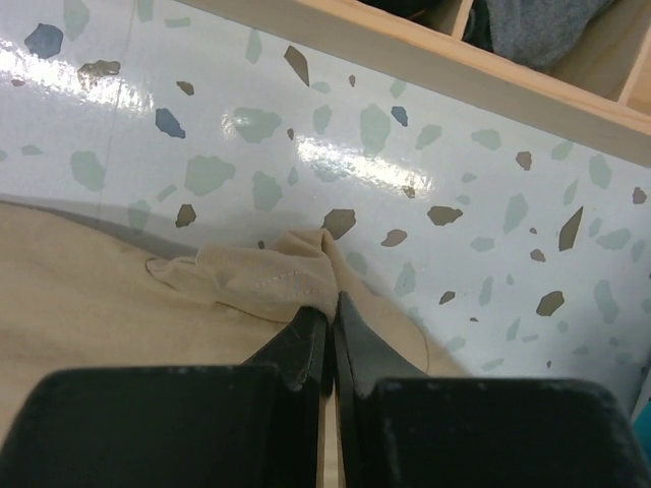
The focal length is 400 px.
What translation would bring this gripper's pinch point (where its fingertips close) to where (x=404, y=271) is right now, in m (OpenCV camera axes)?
(0.040, -0.006, 0.069)

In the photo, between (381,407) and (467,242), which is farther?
(467,242)

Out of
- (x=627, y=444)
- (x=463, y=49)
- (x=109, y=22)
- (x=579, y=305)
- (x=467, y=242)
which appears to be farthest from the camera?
(x=579, y=305)

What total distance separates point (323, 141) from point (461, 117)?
0.071 m

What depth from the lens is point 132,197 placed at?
0.186 meters

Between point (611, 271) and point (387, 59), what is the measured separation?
189mm

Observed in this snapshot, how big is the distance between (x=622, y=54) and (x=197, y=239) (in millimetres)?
200

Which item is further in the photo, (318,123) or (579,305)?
(579,305)

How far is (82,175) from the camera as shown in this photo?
18.0 centimetres

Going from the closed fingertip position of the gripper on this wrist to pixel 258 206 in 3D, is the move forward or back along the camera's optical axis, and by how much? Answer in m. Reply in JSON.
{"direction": "forward", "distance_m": 0.047}

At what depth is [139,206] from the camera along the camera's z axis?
0.188 meters

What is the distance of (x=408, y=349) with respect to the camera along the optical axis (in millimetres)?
220

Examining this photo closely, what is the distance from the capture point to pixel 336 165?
19.7 cm

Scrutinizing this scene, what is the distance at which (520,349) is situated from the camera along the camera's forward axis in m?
0.244

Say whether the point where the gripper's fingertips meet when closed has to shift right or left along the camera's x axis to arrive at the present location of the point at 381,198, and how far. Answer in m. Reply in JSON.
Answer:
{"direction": "right", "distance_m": 0.026}

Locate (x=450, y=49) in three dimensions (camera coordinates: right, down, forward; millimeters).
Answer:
(41, -71, 139)

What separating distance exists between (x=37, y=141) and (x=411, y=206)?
17.6 centimetres

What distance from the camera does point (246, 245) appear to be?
201 mm

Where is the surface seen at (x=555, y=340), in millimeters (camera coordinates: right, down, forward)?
(138, 56, 247)

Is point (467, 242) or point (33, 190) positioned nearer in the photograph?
point (33, 190)

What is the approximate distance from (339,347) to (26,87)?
17.7 centimetres

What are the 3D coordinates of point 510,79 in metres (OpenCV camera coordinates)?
(0.066, -0.063, 0.147)

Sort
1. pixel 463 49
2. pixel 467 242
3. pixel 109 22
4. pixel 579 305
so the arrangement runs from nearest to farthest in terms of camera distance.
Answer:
1. pixel 463 49
2. pixel 109 22
3. pixel 467 242
4. pixel 579 305

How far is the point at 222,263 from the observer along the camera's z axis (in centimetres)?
15.5

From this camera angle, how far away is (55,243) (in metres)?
0.168

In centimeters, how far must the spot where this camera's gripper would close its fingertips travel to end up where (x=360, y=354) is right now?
6.5

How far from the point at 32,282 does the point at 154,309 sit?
5.3 centimetres
